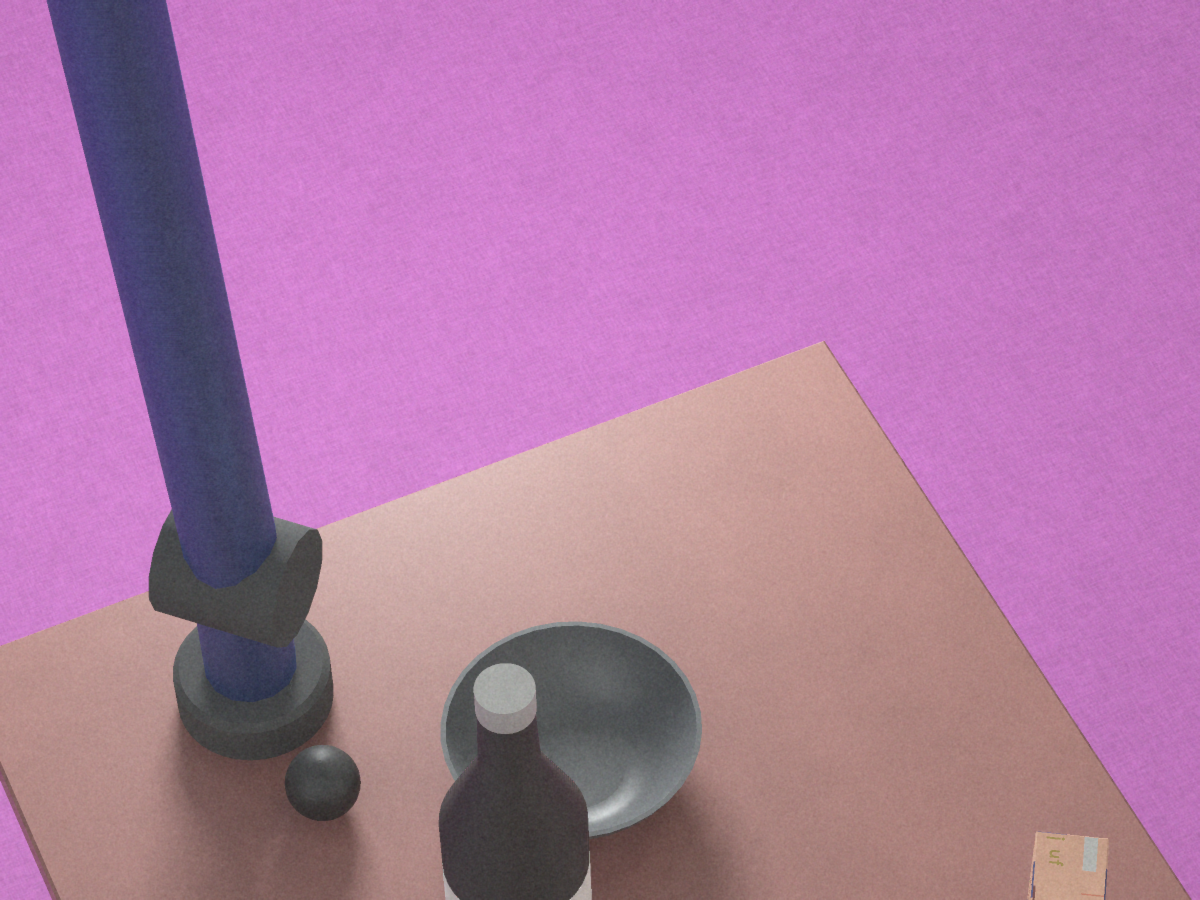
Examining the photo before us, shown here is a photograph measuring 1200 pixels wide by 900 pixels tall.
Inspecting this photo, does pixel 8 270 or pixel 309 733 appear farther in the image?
pixel 8 270

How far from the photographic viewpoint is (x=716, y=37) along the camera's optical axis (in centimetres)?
358.1

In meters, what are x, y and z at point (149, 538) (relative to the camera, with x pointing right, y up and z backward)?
(-0.381, -0.075, -3.223)

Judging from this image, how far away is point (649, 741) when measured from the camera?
2.174 m

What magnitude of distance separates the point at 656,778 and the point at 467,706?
0.378 ft

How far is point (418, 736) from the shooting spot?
219.0 cm

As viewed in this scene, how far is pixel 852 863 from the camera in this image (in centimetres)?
213.1

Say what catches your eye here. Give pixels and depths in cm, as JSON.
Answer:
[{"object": "ball", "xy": [322, 783], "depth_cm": 212.4}, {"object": "bowl", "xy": [593, 716], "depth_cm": 219.1}]

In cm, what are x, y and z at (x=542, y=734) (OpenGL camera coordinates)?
(-3.3, -16.3, -218.4)

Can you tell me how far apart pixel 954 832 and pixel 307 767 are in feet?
1.197

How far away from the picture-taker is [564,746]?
2.179m

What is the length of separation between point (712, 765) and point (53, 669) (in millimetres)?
390

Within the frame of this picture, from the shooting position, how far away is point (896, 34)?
140.88 inches

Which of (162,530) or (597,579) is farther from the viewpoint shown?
(597,579)

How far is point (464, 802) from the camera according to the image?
1.903m

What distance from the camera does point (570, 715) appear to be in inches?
86.29

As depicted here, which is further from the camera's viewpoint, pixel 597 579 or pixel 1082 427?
pixel 1082 427

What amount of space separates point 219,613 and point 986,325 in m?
1.394
